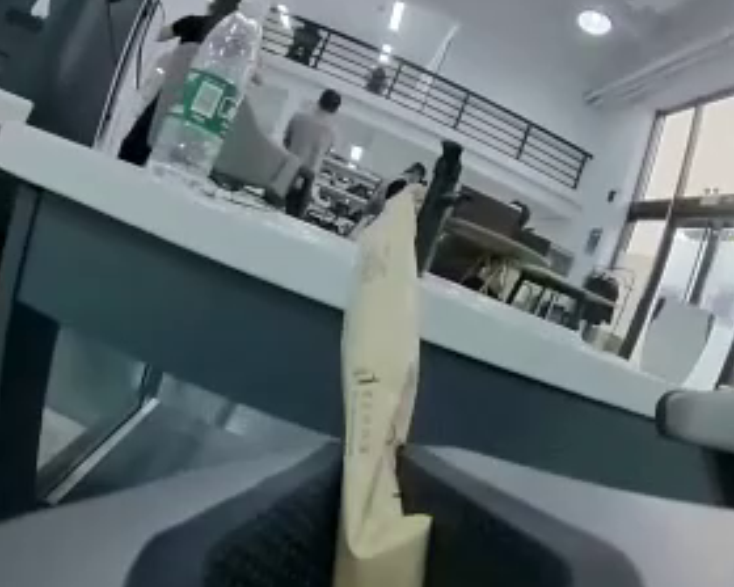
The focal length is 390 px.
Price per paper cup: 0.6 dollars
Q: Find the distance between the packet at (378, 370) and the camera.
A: The camera is 113 mm from the packet at (378, 370).
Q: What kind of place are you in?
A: A bright indoor office or workspace
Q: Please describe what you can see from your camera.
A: A pale yellow packet is held upright between dark gripper fingers, in front of a white-topped table. A clear plastic bottle with a green label stands on the table to the left. Behind it are people, more furniture, an upper level with a black railing, and tall windows on the right.
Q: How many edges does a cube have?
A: 12 edges
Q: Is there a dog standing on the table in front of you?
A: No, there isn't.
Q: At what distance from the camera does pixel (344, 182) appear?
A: Maybe 6071 mm.
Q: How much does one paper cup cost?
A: One paper cup costs 0.6 dollars.
